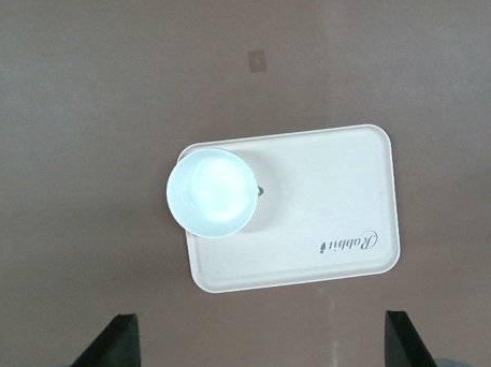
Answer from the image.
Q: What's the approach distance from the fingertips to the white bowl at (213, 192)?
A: It's 419 mm.
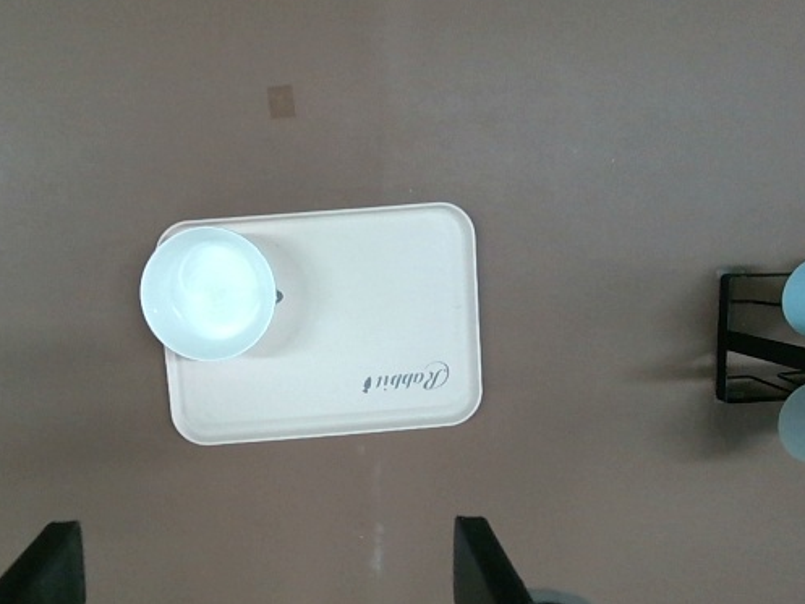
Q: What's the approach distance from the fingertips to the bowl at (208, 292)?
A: It's 430 mm.
